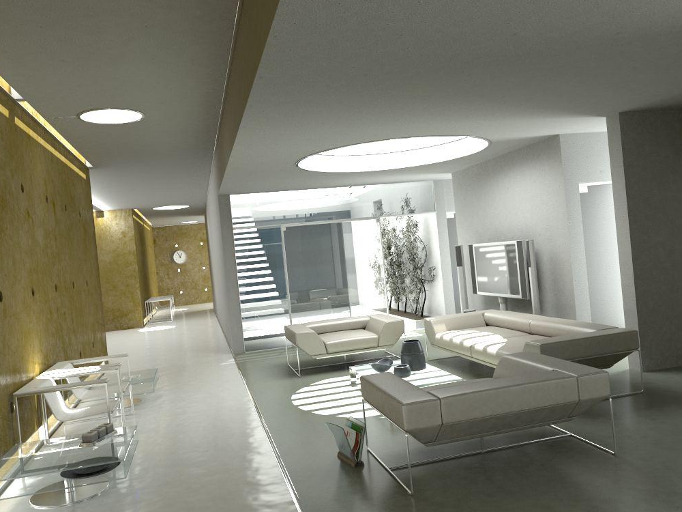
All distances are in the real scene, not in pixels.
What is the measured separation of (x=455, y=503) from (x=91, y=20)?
396cm

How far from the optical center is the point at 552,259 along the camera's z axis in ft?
25.1

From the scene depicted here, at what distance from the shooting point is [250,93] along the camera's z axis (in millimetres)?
4208

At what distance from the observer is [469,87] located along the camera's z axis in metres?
4.65

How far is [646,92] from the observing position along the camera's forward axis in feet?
17.8

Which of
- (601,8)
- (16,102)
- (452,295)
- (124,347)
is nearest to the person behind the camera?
(601,8)

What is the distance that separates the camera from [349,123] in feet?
18.2

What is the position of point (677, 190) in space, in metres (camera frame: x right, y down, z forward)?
(3.56, -0.70, 6.41)

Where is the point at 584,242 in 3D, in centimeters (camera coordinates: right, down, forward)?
(295, -16, 733)

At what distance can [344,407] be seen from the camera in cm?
603

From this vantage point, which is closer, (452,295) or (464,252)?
(464,252)

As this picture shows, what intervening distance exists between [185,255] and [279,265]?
49.7ft

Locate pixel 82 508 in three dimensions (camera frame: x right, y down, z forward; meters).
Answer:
(-1.74, 1.69, 4.05)

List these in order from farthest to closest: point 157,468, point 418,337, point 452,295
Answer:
point 452,295 > point 418,337 > point 157,468

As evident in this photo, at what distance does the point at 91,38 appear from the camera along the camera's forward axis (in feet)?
14.8

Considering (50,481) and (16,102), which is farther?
(16,102)

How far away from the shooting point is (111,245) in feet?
54.3

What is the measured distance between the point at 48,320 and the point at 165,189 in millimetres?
7448

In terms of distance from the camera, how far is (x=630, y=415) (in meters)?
4.89

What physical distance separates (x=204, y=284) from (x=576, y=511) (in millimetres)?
22630

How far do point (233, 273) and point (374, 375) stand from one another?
19.9 feet

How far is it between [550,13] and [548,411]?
8.10 ft

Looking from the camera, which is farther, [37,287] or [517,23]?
[37,287]
